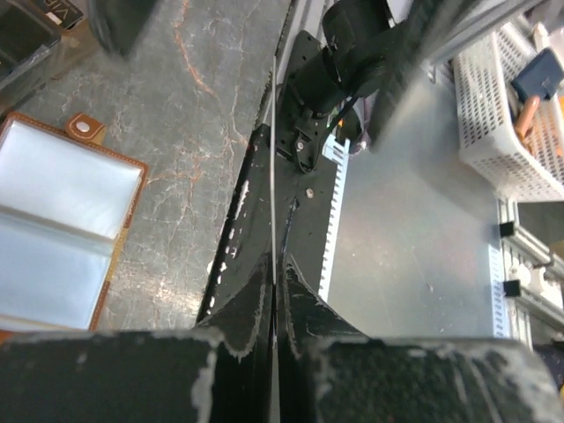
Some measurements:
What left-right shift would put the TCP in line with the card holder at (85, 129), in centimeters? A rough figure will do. About 14 cm left.
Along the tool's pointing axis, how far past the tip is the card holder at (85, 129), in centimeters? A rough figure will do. That'd be 15 cm.
